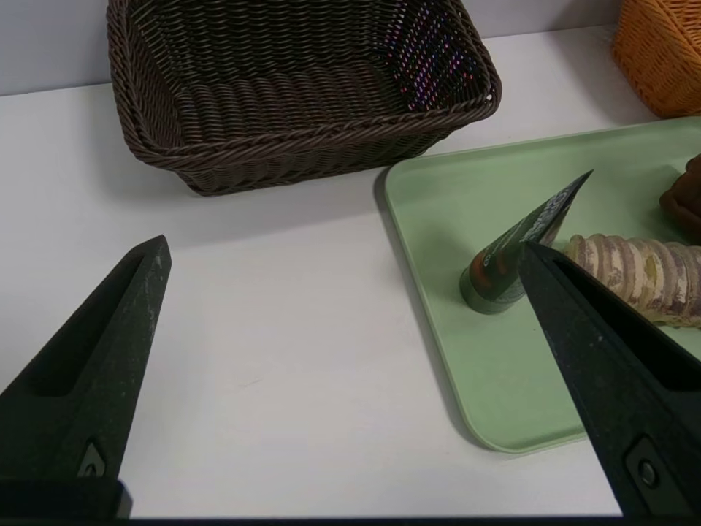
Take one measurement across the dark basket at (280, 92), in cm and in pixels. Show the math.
Actual size ≈ 29.4 cm
Opposite edges: (115, 97), (499, 97)
Size in the image = 499 - 115 = 384 px
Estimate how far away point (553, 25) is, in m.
0.557
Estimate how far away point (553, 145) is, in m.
0.471
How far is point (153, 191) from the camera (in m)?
0.433
